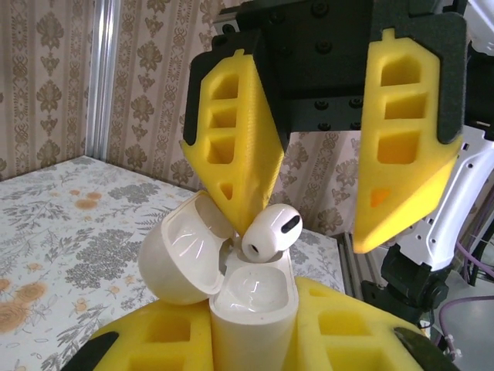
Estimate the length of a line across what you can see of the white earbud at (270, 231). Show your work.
Real size ≈ 1.4 cm
Opposite edges: (257, 216), (285, 250)
Size in the image = √((285 − 257)² + (250 − 216)²) = 44 px
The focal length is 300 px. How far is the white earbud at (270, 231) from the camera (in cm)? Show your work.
Distance = focal length × real size ÷ size in the image = 300 × 1.4 ÷ 44 = 9.5 cm
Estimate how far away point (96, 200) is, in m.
0.623
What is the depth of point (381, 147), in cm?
8.8
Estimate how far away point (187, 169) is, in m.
0.832
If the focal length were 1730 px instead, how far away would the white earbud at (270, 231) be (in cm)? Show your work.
Distance = focal length × real size ÷ size in the image = 1730 × 1.4 ÷ 44 = 55.0 cm
